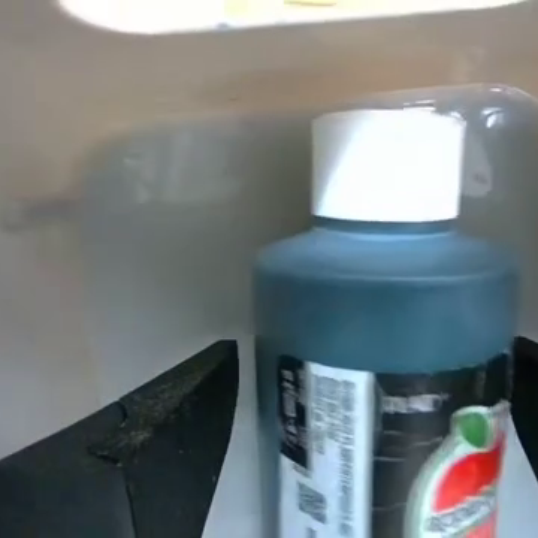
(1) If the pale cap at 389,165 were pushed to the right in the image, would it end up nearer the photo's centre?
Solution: No.
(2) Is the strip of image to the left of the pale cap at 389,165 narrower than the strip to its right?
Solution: No.
